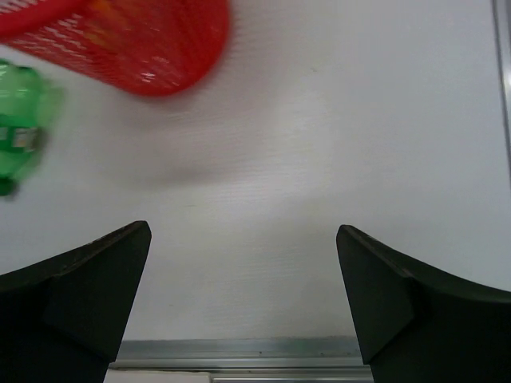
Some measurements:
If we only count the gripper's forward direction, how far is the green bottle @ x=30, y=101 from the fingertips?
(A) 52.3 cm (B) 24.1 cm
B

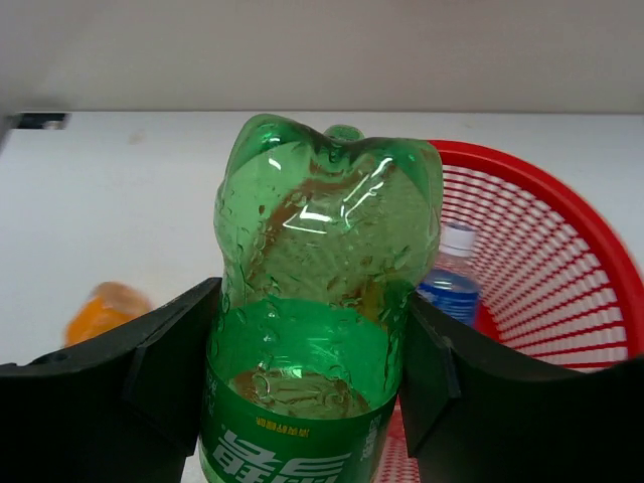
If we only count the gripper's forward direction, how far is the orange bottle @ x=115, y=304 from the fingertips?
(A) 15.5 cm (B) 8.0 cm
A

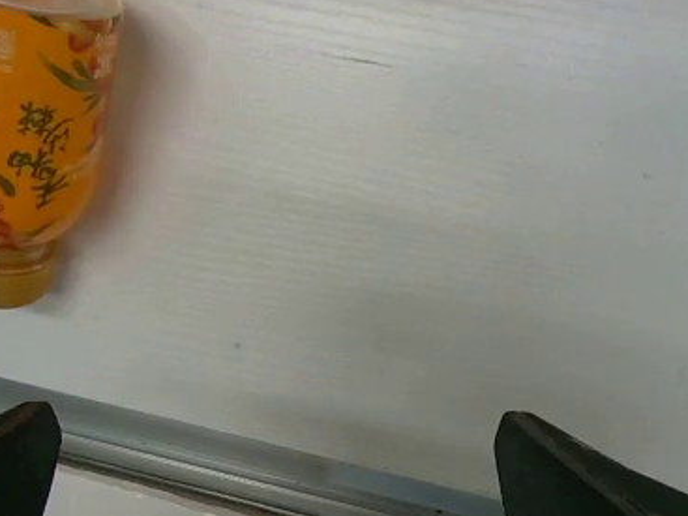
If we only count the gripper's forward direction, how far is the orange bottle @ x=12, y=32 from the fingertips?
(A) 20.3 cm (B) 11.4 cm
B

